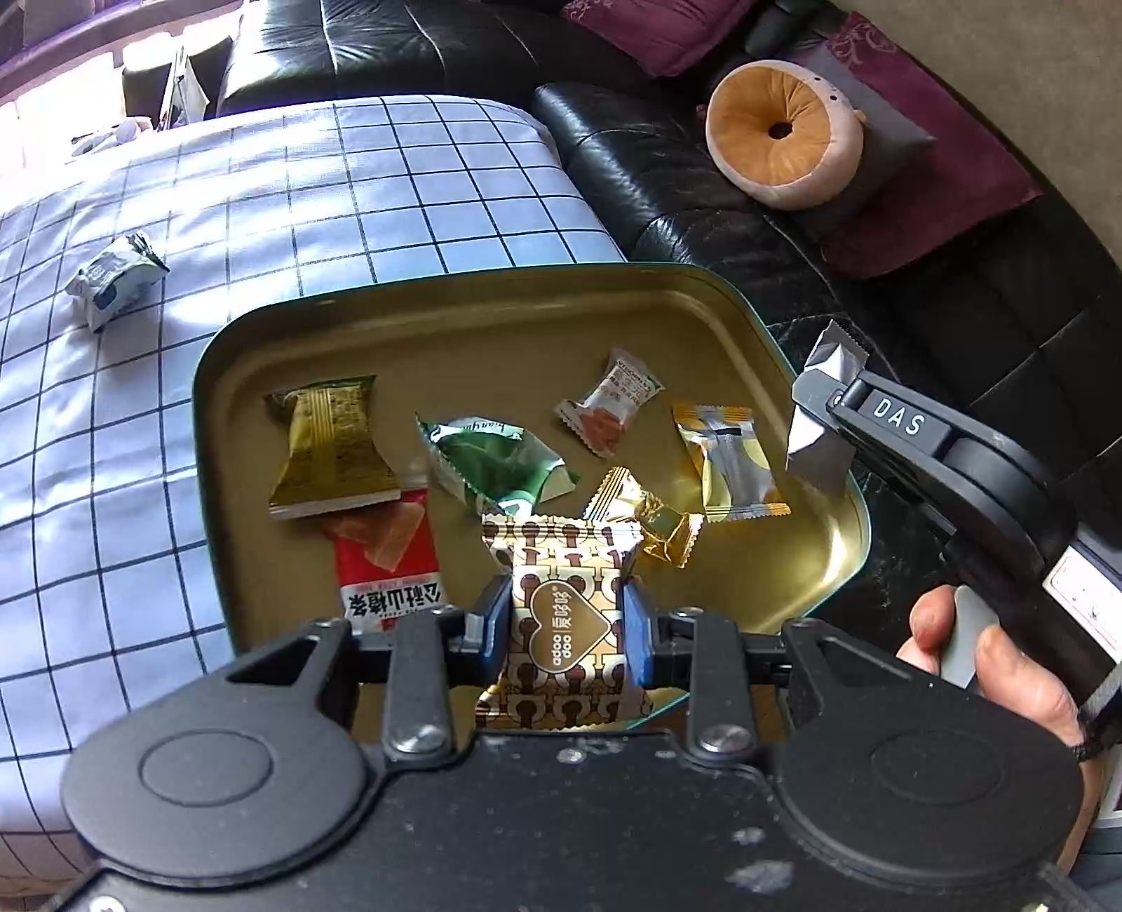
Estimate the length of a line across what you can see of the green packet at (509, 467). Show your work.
True span ≈ 5.8 cm
Opposite edges: (430, 462), (570, 471)
Span in the image = sqrt((570 - 430)^2 + (471 - 462)^2) = 140 px
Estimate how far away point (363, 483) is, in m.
0.183
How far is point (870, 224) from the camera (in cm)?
85.6
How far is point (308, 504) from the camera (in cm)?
17.3
